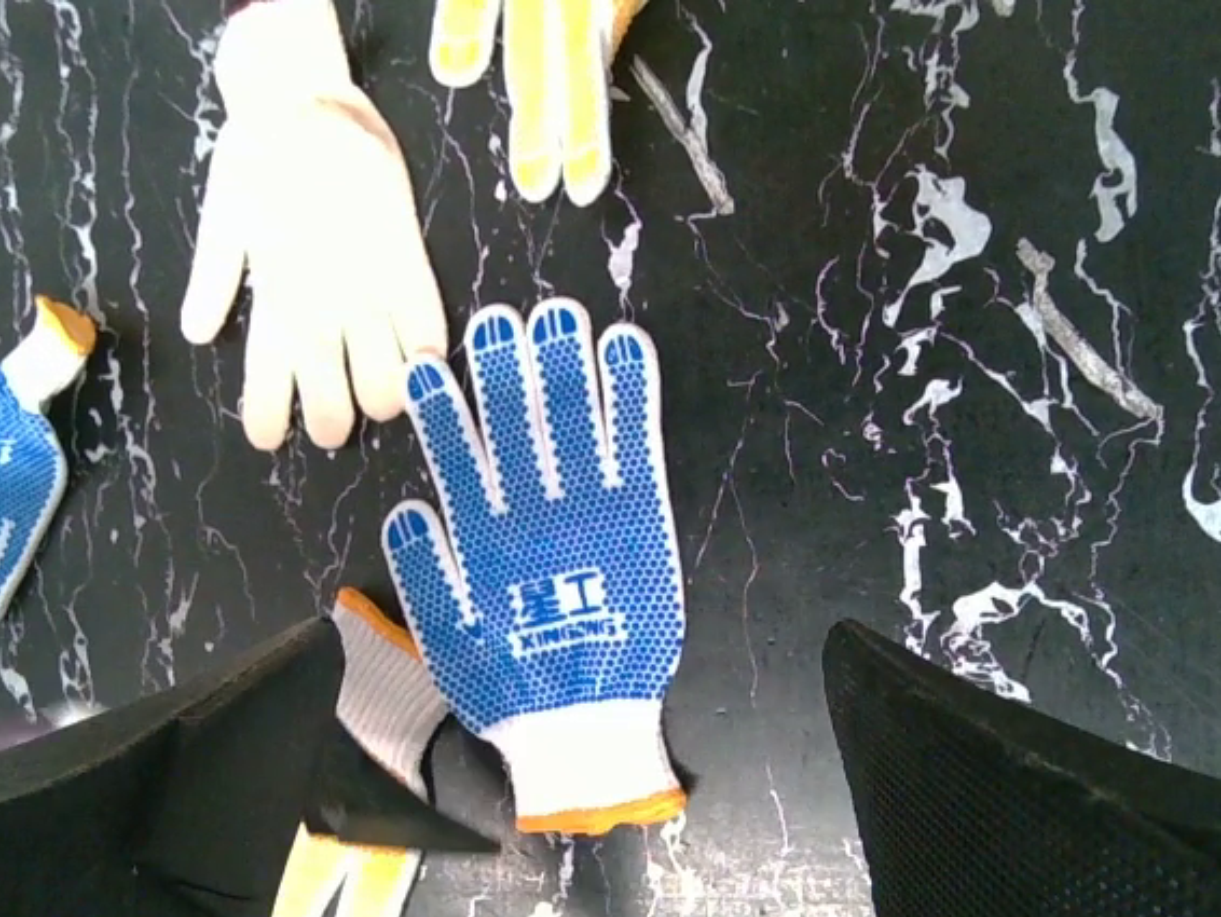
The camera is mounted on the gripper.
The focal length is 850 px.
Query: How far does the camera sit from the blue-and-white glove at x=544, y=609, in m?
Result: 0.362 meters.
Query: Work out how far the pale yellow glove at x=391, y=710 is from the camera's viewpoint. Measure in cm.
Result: 38.9 centimeters.
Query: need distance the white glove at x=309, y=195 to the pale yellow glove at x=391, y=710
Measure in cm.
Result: 24.8 centimeters.
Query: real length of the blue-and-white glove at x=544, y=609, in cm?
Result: 22.6 centimeters.
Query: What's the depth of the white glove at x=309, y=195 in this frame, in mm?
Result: 403 millimeters.
